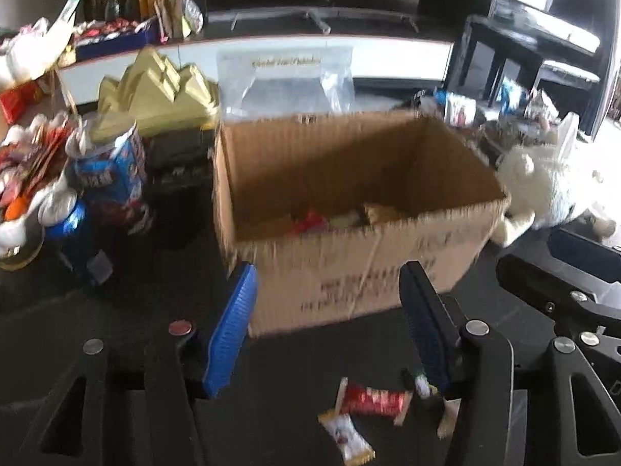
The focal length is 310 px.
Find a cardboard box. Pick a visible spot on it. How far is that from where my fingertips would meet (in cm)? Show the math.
Where the fingertips would meet: pixel (327, 269), depth ≈ 13.1 cm
Cardboard box: pixel (327, 164), depth ≈ 34.5 cm
Ahead = object depth - fingertip depth = 34.5 - 13.1 = 21.4 cm
Right of the fingertips ≈ -0.1 cm
Down from the fingertips ≈ -6.0 cm
Distance = √(ahead² + right² + down²) = √(21.4² + (-0.1)² + (-6.0)²) = 22.2 cm
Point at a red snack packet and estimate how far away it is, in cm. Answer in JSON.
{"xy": [355, 399], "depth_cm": 22.7}
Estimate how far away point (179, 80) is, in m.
0.40
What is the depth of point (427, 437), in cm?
20.9
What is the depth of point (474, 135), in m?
0.50
